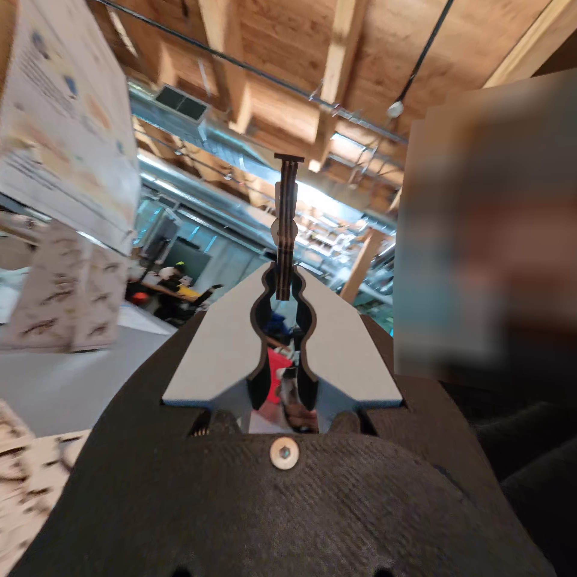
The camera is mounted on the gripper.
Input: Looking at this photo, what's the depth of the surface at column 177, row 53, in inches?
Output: 123.9 inches.
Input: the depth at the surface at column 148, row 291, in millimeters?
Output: It's about 3326 millimeters away.
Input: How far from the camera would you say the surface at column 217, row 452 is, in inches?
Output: That's 2.0 inches.
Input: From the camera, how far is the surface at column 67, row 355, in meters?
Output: Roughly 0.336 meters.
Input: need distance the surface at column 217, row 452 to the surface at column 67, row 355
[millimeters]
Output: That's roughly 413 millimeters.
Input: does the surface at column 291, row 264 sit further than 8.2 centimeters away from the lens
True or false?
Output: true
